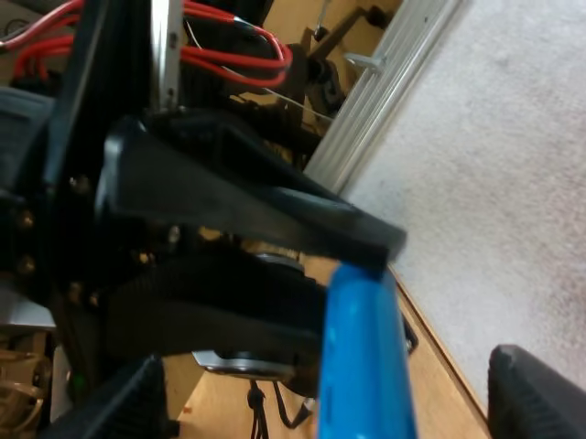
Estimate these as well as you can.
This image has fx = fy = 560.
Q: Please tell me the depth of the cylinder near (366,358) as seen from the camera.
A. 2.6 inches B. 4.2 inches
A: B
Q: distance camera point (472,161)
A. 9.4 inches B. 36.8 inches C. 18.6 inches
A: C
Q: Estimate the distance between the camera and point (306,333).
A. 1.5 inches B. 3.0 inches C. 6.1 inches
A: C
Q: Which one's further back, point (485,249) or point (385,358)?
A. point (385,358) B. point (485,249)
A: B
